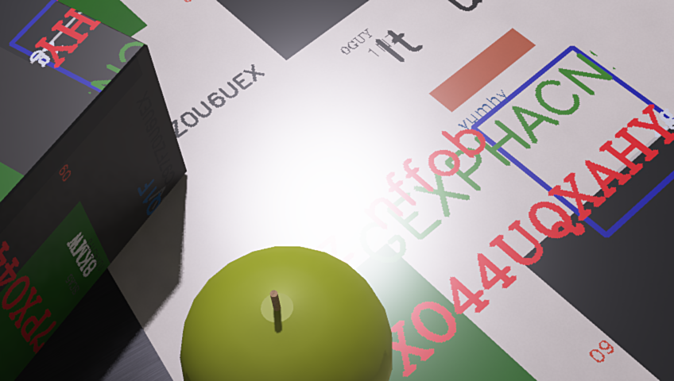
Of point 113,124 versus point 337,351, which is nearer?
point 337,351

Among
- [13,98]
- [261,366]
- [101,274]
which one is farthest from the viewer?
[101,274]

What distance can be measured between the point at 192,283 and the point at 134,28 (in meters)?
0.141

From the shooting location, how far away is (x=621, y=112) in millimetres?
481

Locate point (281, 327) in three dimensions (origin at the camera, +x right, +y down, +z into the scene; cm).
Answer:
(-1.8, 4.5, 35.9)

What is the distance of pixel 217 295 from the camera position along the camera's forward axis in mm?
373

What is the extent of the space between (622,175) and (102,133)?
21.4 cm

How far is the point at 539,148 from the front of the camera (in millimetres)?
473

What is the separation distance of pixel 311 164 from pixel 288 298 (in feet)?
0.396

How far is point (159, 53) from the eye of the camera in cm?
51.4

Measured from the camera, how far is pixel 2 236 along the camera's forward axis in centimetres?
37.9

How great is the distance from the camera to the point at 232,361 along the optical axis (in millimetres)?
360

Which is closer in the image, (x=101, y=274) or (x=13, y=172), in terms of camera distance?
(x=13, y=172)

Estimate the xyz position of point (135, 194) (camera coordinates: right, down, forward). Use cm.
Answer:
(-8.1, 0.1, 44.5)

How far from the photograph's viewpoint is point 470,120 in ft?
1.585

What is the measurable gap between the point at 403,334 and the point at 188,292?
3.47 inches

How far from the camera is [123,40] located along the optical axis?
1.329ft

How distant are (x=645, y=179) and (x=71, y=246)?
23.5 cm

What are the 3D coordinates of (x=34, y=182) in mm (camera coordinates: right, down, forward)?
(-104, -3, 381)

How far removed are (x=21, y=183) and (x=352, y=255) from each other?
0.456ft

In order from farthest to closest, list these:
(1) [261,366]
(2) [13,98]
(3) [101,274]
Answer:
1. (3) [101,274]
2. (2) [13,98]
3. (1) [261,366]

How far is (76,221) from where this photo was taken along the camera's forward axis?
1.365ft

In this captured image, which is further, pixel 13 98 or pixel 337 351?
pixel 13 98
